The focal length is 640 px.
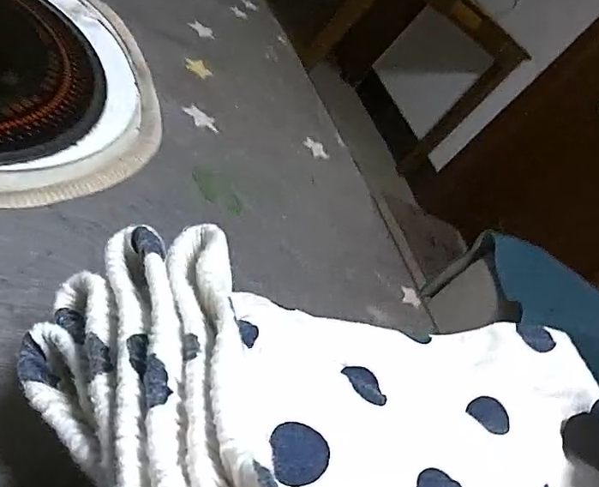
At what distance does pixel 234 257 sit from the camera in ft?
1.059

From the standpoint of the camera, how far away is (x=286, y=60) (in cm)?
60.1

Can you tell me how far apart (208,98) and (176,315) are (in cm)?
31.6

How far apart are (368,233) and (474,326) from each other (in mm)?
828

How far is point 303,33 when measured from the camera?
10.838 ft

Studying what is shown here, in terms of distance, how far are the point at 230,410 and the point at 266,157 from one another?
0.312m

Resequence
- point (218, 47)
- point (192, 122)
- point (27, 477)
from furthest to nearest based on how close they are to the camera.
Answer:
point (218, 47)
point (192, 122)
point (27, 477)

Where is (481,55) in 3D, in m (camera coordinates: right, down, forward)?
(0.782, -0.816, 2.570)

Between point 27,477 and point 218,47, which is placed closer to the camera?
point 27,477

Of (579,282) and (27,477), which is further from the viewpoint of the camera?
(579,282)

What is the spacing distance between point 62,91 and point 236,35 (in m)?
0.259

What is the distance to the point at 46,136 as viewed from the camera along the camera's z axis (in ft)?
0.981

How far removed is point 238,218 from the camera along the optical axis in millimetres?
350

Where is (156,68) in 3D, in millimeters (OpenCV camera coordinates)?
(-93, -122, 417)

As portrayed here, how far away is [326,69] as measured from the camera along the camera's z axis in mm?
3102

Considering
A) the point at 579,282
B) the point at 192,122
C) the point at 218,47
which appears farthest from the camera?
the point at 579,282

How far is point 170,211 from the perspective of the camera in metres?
0.315

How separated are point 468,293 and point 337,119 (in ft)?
5.237

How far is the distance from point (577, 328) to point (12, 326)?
119.6cm

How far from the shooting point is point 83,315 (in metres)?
0.144

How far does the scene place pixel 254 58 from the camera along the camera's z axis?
0.545 m

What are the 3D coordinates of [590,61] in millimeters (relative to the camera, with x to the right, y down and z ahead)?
(1108, -722, 2183)
